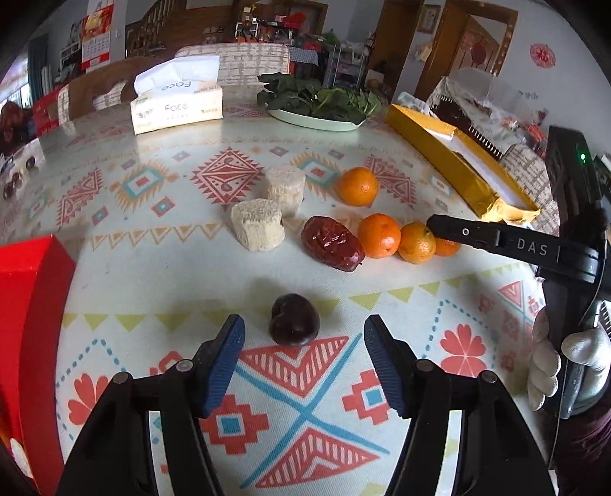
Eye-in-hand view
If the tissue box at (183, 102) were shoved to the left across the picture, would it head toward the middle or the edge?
The edge.
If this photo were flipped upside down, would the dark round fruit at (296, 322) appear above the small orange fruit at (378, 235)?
Yes.
